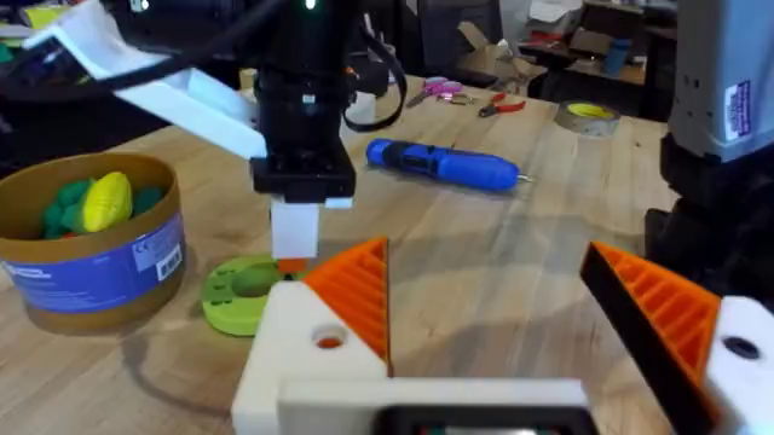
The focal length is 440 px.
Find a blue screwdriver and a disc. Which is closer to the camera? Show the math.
Blue screwdriver: at (442, 166), depth ≈ 57.3 cm
Disc: at (236, 296), depth ≈ 36.7 cm
Compare the depths: 36.7 < 57.3
Closer: disc
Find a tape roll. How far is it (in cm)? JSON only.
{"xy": [590, 117], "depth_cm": 76.4}
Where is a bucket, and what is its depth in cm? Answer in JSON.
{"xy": [90, 261], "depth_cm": 30.8}
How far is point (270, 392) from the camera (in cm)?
11.8
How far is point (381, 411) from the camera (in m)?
0.10
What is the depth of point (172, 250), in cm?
36.3
